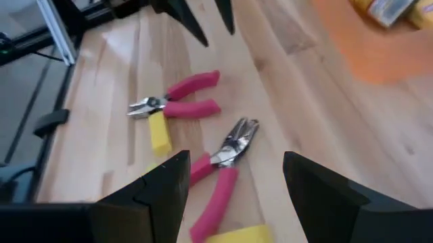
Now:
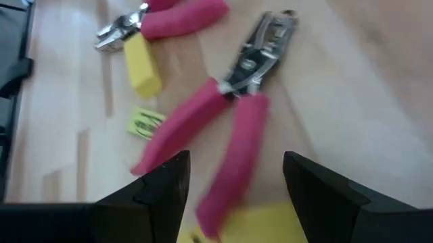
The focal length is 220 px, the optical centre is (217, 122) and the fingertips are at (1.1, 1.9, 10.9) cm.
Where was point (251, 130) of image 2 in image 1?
[226, 188]
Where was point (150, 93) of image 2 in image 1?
[163, 153]
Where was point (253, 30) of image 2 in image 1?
[233, 128]
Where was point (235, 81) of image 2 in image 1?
[219, 156]
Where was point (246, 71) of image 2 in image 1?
[227, 152]
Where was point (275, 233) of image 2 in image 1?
out of view
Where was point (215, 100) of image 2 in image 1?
[207, 166]
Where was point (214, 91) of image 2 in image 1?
[208, 162]
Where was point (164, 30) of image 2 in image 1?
[179, 114]
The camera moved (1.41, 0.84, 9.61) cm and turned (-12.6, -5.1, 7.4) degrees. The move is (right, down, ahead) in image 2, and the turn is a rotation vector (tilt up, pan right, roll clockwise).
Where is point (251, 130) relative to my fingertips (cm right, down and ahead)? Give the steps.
Match in image 1: (226, 188)
Lens distortion: small
Corrected for the turn = (226, 188) rotated by (12.6, 5.1, -7.4) degrees = (250, 135)
Shift in y = 135 - 130 = 5 px, too small to triangulate
Depth by eye ≈ 11.4 cm
Right of the camera = (x - centre x) × depth / focal length = (251 - 217) × 11.4 / 220 = 1.8 cm
Down from the camera = (y - centre y) × depth / focal length = (130 - 122) × 11.4 / 220 = 0.4 cm
From the fingertips = (right, down, depth) - fingertips = (1.8, 0.4, 11.4) - (1.1, 1.9, 10.9) = (0.7, -1.5, 0.5) cm
Would closing now pinch that exact spot? maybe
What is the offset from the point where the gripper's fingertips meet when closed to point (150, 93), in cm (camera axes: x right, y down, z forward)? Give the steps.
Match in image 1: (163, 153)
Lens distortion: small
Corrected for the turn = (163, 153) rotated by (12.6, 5.1, -7.4) degrees = (185, 110)
Shift in x = 185 - 150 = 35 px
Pixels from centre = 185 - 217 = -32 px
Depth = (focal length × move right - pixels from centre × move ahead) / shift = (220 × 1.41 - (-32) × 9.61) / 35 = (310.2 - (-307.52)) / 35 = 617.72 / 35 = 17.6 cm
Right of the camera = (x - centre x) × depth / focal length = (150 - 217) × 17.6 / 220 = -5.4 cm
Down from the camera = (y - centre y) × depth / focal length = (93 - 122) × 17.6 / 220 = -2.3 cm
From the fingertips = (right, down, depth) - fingertips = (-5.4, -2.3, 17.6) - (1.1, 1.9, 10.9) = (-6.5, -4.2, 6.7) cm
Would closing now pinch that exact spot? no
